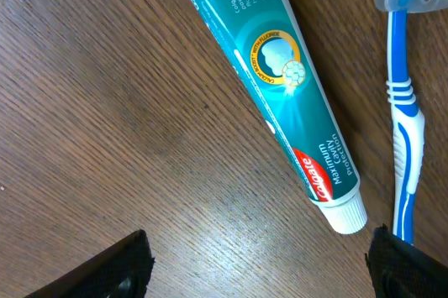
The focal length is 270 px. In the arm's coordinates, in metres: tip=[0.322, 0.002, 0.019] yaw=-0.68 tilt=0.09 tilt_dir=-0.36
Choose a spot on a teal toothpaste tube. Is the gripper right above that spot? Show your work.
Teal toothpaste tube: pixel (250, 22)
Spot straight below the gripper: (254, 193)
Error right in the picture ≈ -0.002 m
Error up in the picture ≈ 0.071 m
Picture right, in the arm's axes = (cos(yaw), sin(yaw)) = (cos(-0.68), sin(-0.68)) = (0.778, -0.629)
Picture up, in the arm's axes = (-sin(yaw), cos(yaw)) = (0.629, 0.778)
Move = error right × picture right + error up × picture up = -0.002 × (0.778, -0.629) + 0.071 × (0.629, 0.778) = (0.043, 0.056) m
Target = tip + move = (0.322, 0.002) + (0.043, 0.056) = (0.365, 0.058) m
Length of the move = √(0.043² + 0.056²) = 0.071 m
Lined up (within 0.02 m)? 0.071 ≥ 0.02, so no
